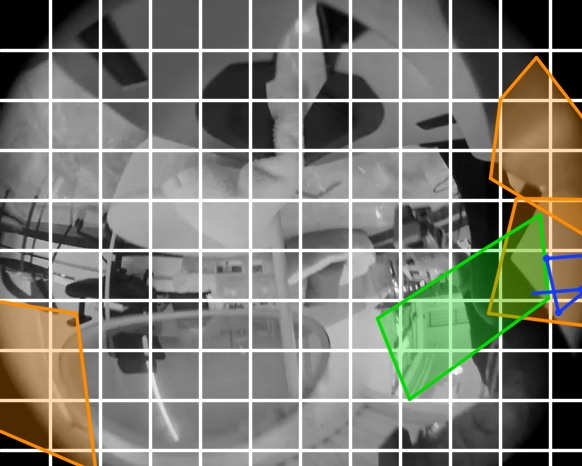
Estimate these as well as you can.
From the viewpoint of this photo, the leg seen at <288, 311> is 4.8 inches away.
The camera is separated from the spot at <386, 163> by 14.6 inches.
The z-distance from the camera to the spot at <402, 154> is 12.8 inches.
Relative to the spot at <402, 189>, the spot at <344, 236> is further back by 18.7 inches.
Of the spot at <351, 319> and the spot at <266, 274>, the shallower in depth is the spot at <266, 274>.
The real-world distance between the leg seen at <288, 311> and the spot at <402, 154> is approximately 20.8 inches.
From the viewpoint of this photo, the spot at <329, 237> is 39.5 inches away.
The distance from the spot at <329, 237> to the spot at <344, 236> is 4.5 inches.
